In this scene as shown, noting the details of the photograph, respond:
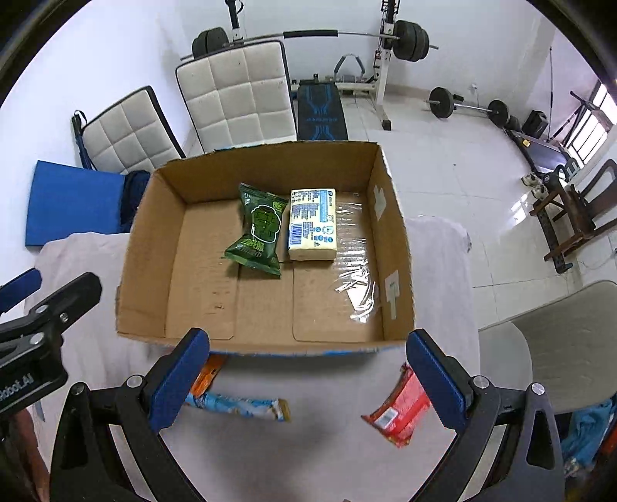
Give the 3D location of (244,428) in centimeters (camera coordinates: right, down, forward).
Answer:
(-8.9, 23.8, 26.7)

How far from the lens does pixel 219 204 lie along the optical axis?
1.304 feet

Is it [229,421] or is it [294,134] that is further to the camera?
[294,134]

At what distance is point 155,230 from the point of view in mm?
318

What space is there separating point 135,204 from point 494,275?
1.83 meters

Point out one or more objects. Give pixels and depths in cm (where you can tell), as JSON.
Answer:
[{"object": "orange packet", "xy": [204, 377]}, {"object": "cardboard box", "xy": [135, 255], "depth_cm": 27.1}, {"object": "yellow tissue pack", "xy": [313, 224], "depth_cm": 31.8}, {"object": "blue-white long packet", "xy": [239, 406], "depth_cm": 27.2}, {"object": "grey chair", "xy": [548, 348]}, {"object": "green snack bag", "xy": [260, 230], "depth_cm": 32.6}]

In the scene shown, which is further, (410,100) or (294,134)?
(410,100)

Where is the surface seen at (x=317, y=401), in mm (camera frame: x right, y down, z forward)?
(14, 191, 284)

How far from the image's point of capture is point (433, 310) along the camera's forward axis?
1.061 feet

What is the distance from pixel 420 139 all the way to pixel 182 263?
70.57 inches

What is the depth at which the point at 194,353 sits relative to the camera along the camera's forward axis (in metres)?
0.09

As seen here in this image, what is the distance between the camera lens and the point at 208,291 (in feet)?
1.13

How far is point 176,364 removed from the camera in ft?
0.25

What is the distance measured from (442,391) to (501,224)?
1713 millimetres

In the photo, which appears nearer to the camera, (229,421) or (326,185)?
(229,421)

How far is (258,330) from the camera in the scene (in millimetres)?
322

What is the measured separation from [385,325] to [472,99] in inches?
104.19

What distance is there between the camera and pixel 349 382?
0.29 m
